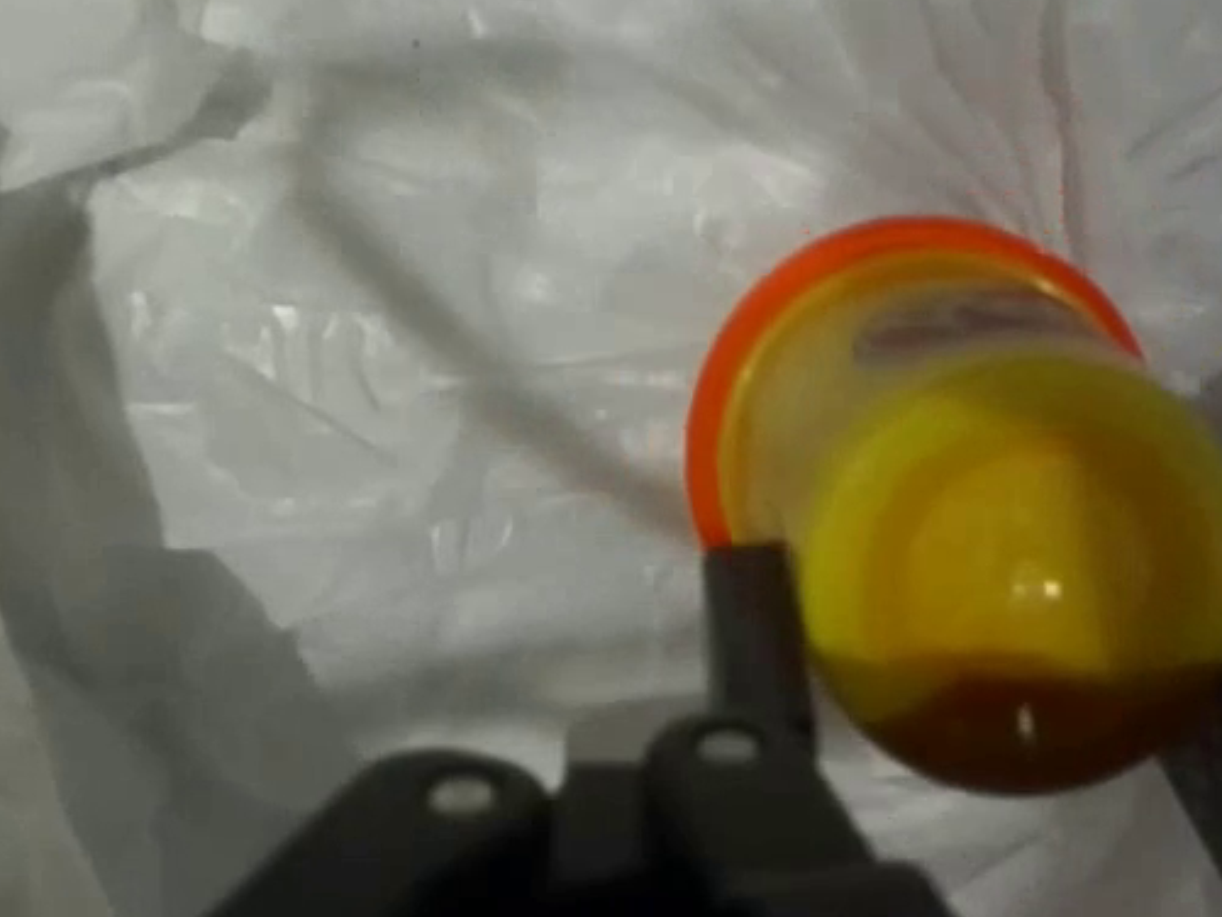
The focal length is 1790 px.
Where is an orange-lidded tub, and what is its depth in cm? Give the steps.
Location: (940, 437)
Edge pixels: (811, 639), (1142, 366)
Apparent span = √((1142 - 811)² + (639 - 366)²) = 429 px
Actual span ≈ 3.5 cm
Distance = focal length × actual span / apparent span = 1790 × 3.5 / 429 = 14.6 cm
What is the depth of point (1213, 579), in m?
0.143
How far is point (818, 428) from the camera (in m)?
0.157
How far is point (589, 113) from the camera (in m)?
0.217
